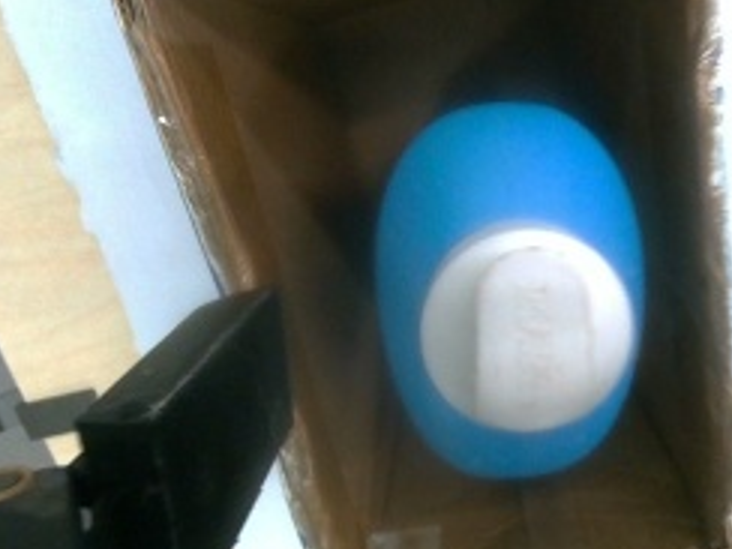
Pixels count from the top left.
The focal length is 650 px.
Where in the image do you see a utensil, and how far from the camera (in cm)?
no utensil visible
If you measured from the camera, would the spot at pixel column 196, row 523 or the spot at pixel column 175, row 31 be closer?
the spot at pixel column 196, row 523
Where along the depth axis is the box seen at column 244, row 229, counting from the camera?
13.3 centimeters
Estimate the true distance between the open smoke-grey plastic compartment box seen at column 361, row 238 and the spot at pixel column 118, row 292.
no open smoke-grey plastic compartment box in view
